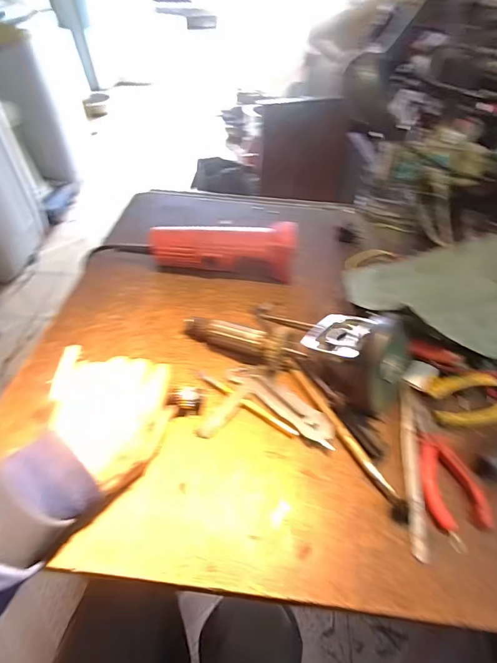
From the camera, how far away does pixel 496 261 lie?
49.9cm

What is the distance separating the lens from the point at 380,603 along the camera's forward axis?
1.025 feet

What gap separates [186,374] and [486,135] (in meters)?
0.587

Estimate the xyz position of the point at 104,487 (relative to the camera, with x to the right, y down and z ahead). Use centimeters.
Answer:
(-11.9, 13.0, 32.3)

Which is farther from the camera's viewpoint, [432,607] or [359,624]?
[359,624]

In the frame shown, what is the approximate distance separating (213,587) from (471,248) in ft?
1.645

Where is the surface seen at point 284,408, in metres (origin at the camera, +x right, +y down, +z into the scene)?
(0.038, 0.083, 0.417)

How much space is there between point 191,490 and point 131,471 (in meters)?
0.058

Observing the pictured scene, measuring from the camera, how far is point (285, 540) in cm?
33.7

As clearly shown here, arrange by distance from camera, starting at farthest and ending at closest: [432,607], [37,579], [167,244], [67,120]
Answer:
[67,120] > [37,579] > [167,244] > [432,607]

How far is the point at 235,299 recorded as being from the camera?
0.532m

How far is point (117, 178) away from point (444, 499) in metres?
2.673

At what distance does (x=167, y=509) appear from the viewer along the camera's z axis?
349 millimetres

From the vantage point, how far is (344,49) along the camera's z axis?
142.8 centimetres

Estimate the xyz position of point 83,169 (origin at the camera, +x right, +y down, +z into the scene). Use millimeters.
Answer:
(-999, -980, 2356)

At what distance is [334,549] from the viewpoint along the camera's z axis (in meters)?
0.334

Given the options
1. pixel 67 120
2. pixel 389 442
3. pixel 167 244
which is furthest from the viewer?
pixel 67 120

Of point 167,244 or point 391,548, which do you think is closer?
point 391,548

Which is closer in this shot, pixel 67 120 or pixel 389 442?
pixel 389 442

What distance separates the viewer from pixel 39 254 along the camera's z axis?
1810 millimetres

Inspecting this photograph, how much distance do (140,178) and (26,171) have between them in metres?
0.976

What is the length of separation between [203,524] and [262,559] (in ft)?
0.191

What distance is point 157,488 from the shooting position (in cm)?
36.0
